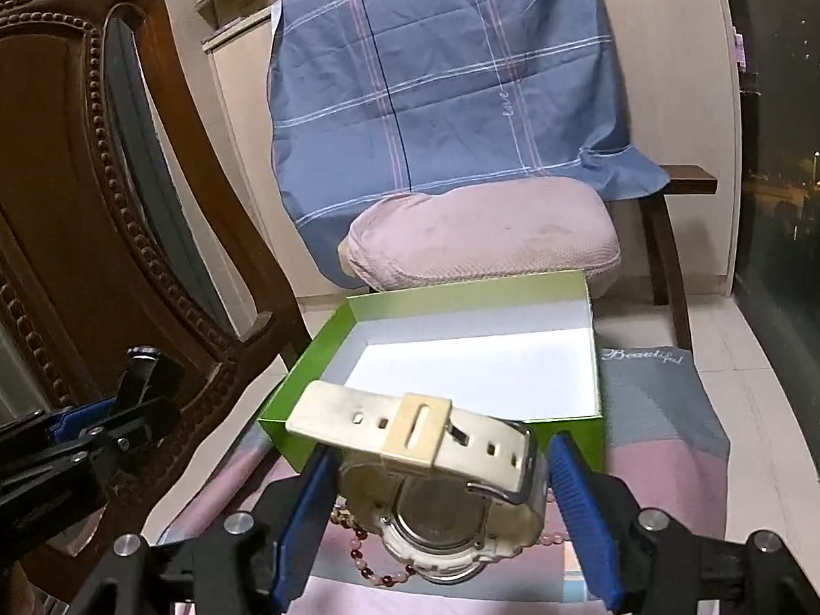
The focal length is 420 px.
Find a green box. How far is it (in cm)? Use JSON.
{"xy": [508, 349], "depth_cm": 43.6}
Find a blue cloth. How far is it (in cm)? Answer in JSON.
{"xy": [441, 66], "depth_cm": 88.5}
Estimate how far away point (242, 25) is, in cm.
91.5
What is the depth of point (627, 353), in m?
0.383
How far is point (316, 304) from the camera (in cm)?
152.1
